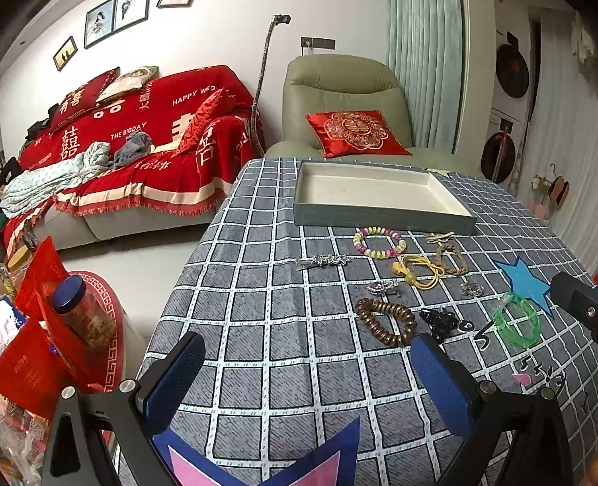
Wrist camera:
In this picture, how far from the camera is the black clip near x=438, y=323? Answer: About 18.5 centimetres.
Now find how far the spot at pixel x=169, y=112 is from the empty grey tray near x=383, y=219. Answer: About 160.0 centimetres.
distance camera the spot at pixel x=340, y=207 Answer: About 32.1 centimetres.
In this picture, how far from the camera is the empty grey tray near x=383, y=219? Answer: About 32.7 centimetres.
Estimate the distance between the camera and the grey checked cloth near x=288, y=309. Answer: About 22.6 centimetres.
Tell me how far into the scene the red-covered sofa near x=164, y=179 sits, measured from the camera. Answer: About 96.0 centimetres.
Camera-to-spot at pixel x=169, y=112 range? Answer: About 128.7 centimetres.
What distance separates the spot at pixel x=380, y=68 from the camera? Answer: About 120.6 centimetres.
